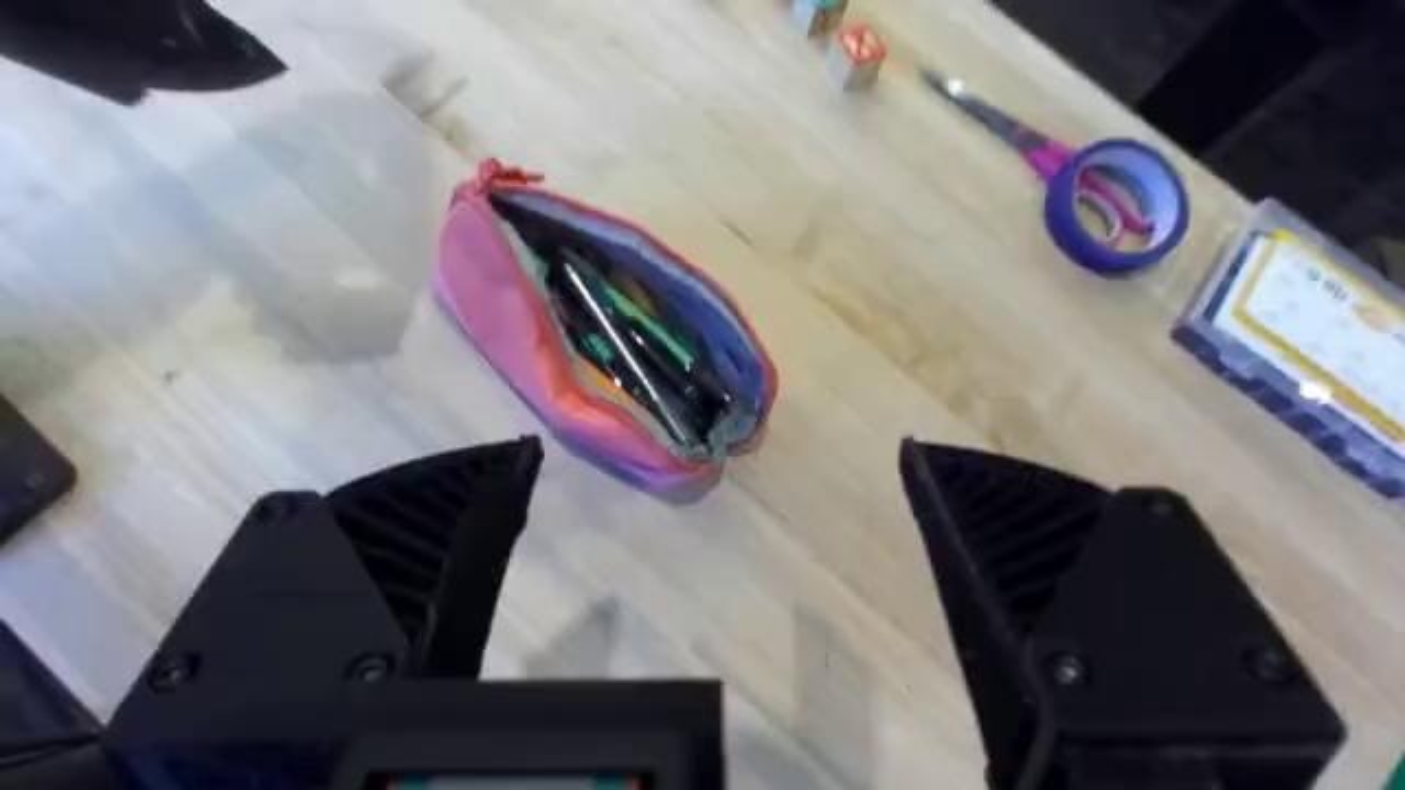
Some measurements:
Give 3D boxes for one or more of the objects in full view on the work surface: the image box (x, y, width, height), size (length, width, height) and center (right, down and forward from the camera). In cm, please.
1. pink pencil case: [435, 160, 342, 332], [20.5, 10.8, 9.6], [-6.2, -3.0, 46.1] cm
2. orange wooden cube: [828, 24, 59, 66], [3.7, 3.3, 3.1], [11.2, -24.7, 59.2] cm
3. blue tape roll: [1045, 138, 145, 138], [10.2, 9.3, 3.3], [29.7, -13.3, 58.0] cm

